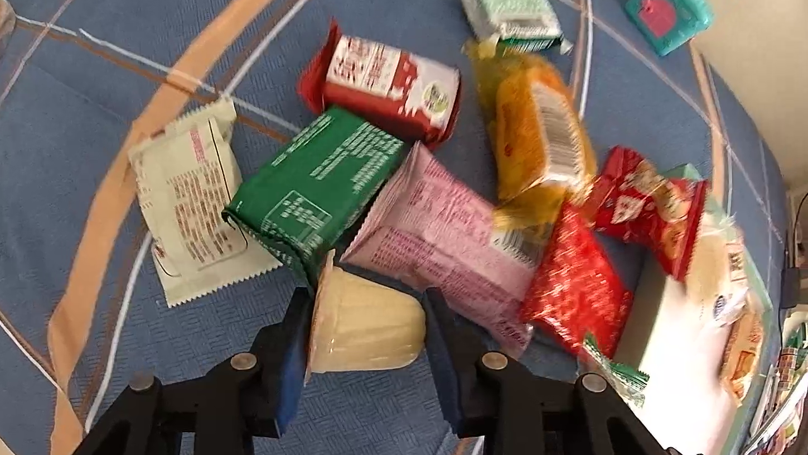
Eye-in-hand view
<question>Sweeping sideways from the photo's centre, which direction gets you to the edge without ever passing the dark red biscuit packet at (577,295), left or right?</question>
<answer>left</answer>
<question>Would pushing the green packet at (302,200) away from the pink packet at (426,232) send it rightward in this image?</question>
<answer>no</answer>
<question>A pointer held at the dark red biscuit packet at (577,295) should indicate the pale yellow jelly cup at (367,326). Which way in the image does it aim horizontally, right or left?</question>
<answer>left</answer>
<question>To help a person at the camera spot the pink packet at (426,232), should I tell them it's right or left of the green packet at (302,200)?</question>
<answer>right</answer>
